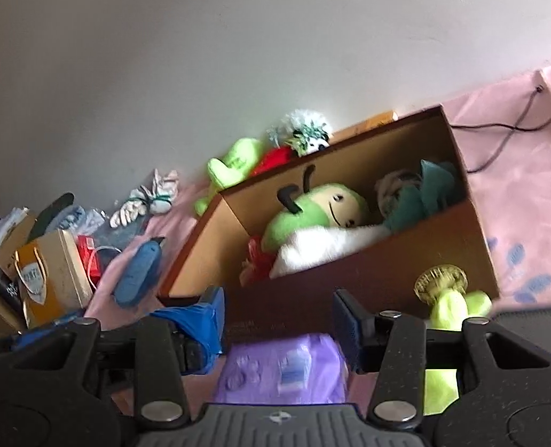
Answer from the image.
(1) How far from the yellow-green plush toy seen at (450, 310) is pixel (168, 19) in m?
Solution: 0.729
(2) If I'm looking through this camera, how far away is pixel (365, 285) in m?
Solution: 0.297
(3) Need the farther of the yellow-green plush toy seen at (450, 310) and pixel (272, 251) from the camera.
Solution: pixel (272, 251)
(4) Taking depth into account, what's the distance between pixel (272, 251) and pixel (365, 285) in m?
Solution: 0.145
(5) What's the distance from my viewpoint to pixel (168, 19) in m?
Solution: 0.703
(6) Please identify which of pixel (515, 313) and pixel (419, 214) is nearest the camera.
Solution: pixel (515, 313)
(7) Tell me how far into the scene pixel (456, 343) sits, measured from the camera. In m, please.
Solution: 0.083
